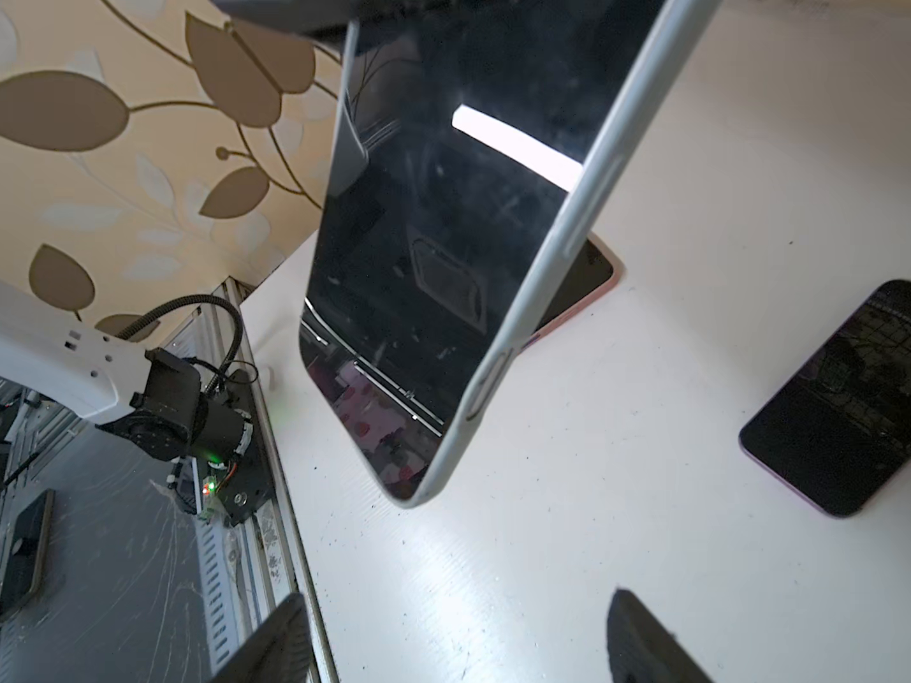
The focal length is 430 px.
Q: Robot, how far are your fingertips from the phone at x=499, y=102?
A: Roughly 3.9 in.
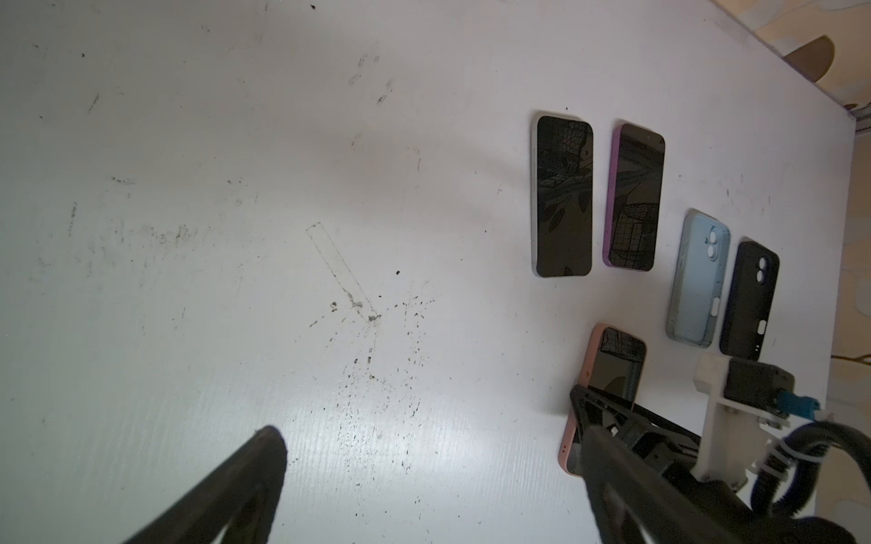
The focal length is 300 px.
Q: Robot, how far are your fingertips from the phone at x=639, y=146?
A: Roughly 15.0 in.
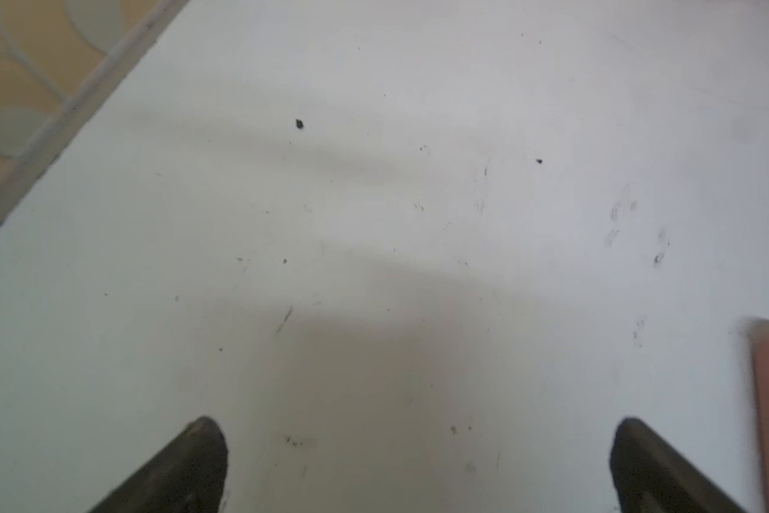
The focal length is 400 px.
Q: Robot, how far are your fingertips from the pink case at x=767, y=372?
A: Roughly 6.5 in.
